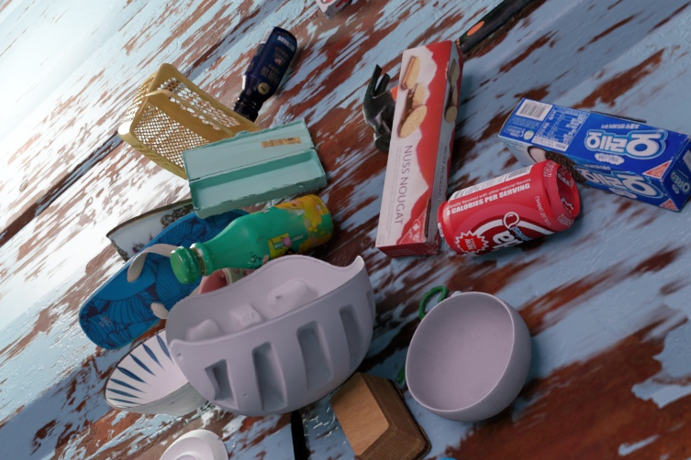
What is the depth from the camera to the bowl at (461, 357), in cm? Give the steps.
Edge pixels: (469, 292), (469, 422)
Actual size across the line of sight ≈ 13.3 cm
Size in pixels = 422 − 292 = 130 px
Focal length ≈ 840 px
Distance from the camera = focal length × actual size / size in pixels = 840 × 13.3 / 130 = 85.9 cm
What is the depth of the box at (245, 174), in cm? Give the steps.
Edge pixels: (188, 183), (317, 152)
Actual size across the line of sight ≈ 18.7 cm
Size in pixels = √((317 − 188)² + (183 − 152)²) = 133 px
Distance from the camera = focal length × actual size / size in pixels = 840 × 18.7 / 133 = 118.1 cm
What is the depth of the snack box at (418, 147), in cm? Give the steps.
Edge pixels: (435, 43), (406, 256)
Actual size across the line of sight ≈ 26.4 cm
Size in pixels = √((435 − 406)² + (256 − 43)²) = 215 px
Distance from the camera = focal length × actual size / size in pixels = 840 × 26.4 / 215 = 103.1 cm
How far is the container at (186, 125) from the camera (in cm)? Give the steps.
Edge pixels: (162, 64), (257, 130)
Actual size across the line of sight ≈ 17.6 cm
Size in pixels = √((257 − 162)² + (130 − 64)²) = 116 px
Distance from the camera = focal length × actual size / size in pixels = 840 × 17.6 / 116 = 127.4 cm
